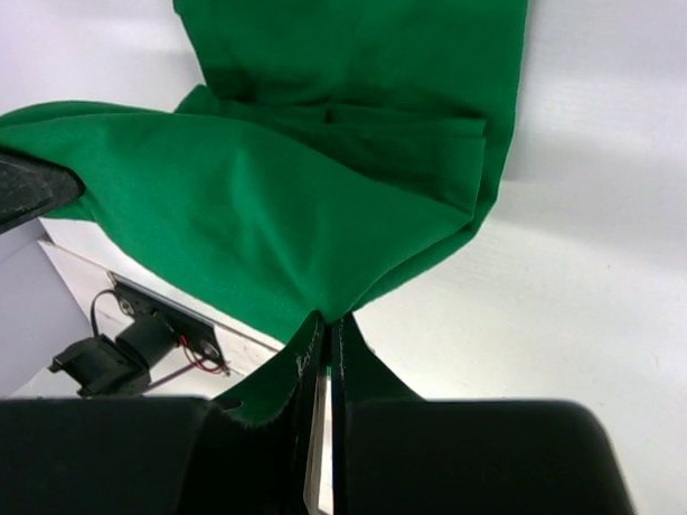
Question: Distance between pixel (x=629, y=171) and pixel (x=317, y=282) please
a: 153 millimetres
b: 32 millimetres
c: 70 millimetres
Answer: a: 153 millimetres

Question: Measure how far pixel (x=649, y=16) and pixel (x=259, y=21) are from each other.
a: 270 millimetres
b: 185 millimetres
c: 579 millimetres
d: 396 millimetres
Answer: b: 185 millimetres

Question: For this image, determine the depth of pixel (x=259, y=21).
a: 244 millimetres
b: 462 millimetres
Answer: a: 244 millimetres

Question: Camera distance of pixel (x=648, y=102)?
a: 42 millimetres
b: 86 millimetres
c: 363 millimetres
d: 177 millimetres
Answer: d: 177 millimetres

Question: Q: distance between pixel (x=664, y=237) and pixel (x=191, y=7)?
a: 283 millimetres
b: 610 millimetres
c: 1315 millimetres
Answer: a: 283 millimetres

Question: Looking at this photo, is pixel (x=317, y=282) farther from the camera than pixel (x=629, y=171)?
a: Yes
b: No
Answer: b: No

Question: So how far away from us is pixel (x=191, y=7) in this picture?
a: 396 millimetres
b: 604 millimetres
c: 170 millimetres
d: 260 millimetres
Answer: d: 260 millimetres

Question: Is it pixel (x=664, y=237) or pixel (x=649, y=16) that's closer to the camera?
a: pixel (x=649, y=16)
b: pixel (x=664, y=237)
Answer: a: pixel (x=649, y=16)

